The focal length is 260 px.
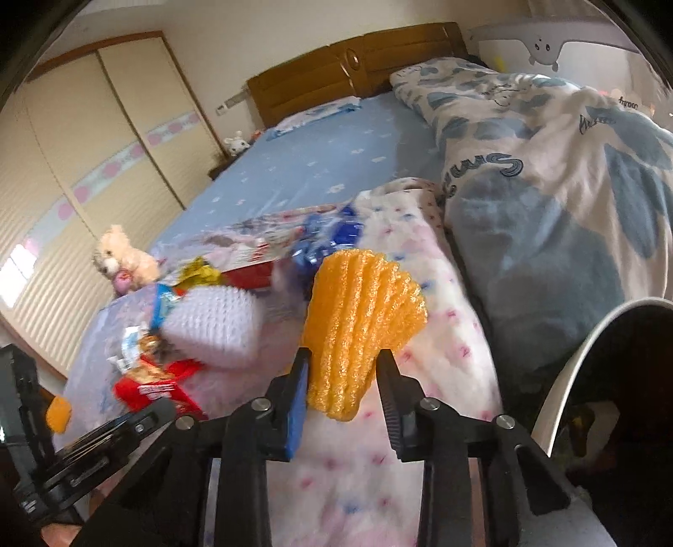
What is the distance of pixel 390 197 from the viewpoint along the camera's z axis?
0.286 m

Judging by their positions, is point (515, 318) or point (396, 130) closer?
point (515, 318)

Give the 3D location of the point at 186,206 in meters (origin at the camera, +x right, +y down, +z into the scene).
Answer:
(-1.257, -0.664, 1.746)

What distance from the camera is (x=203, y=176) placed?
1927mm

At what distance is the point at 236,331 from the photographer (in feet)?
0.562

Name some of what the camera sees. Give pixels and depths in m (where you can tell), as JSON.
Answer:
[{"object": "blue-patterned white duvet", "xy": [559, 202]}, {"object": "wardrobe", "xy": [84, 168]}, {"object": "wooden headboard", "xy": [358, 67], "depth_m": 1.425}, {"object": "white-rimmed dark bin", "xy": [622, 370]}, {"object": "yellow foam fruit net", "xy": [362, 319]}]

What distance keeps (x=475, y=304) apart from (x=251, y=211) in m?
0.630

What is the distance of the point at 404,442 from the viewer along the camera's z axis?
0.066 metres

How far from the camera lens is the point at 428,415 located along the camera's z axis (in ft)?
0.237

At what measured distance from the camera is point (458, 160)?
0.845ft

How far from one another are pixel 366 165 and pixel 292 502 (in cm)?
66.1

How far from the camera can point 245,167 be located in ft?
3.793

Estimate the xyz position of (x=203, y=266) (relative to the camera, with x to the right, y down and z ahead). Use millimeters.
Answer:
(-151, -24, 252)

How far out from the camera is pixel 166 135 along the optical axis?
1.472m

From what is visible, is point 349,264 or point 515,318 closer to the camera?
point 349,264

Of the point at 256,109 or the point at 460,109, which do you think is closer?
the point at 460,109

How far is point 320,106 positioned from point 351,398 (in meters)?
2.088

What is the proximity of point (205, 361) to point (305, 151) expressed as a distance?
3.180 ft
